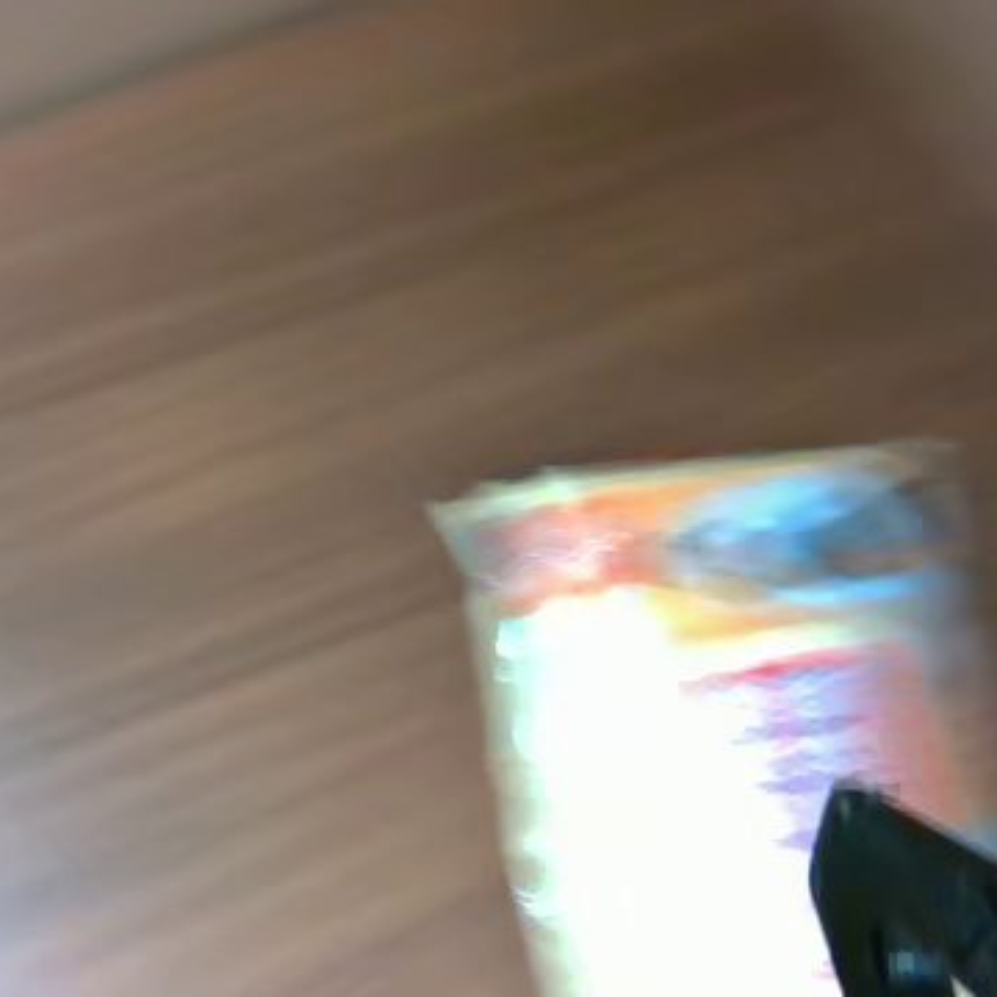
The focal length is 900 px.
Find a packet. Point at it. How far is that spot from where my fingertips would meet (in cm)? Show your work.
Where the fingertips would meet: pixel (380, 826), depth: about 9.5 cm
Packet: pixel (732, 641), depth: about 28.8 cm
Forward = object depth - fingertip depth = 28.8 - 9.5 = 19.3 cm
Right of the fingertips: about 11.3 cm
Down from the fingertips: about 1.2 cm
Straight-line distance = sqrt(forward^2 + right^2 + down^2) = sqrt(19.3^2 + 11.3^2 + 1.2^2) = 22.4 cm
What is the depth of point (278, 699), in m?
0.288
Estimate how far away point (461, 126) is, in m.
0.357
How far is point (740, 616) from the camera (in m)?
0.290
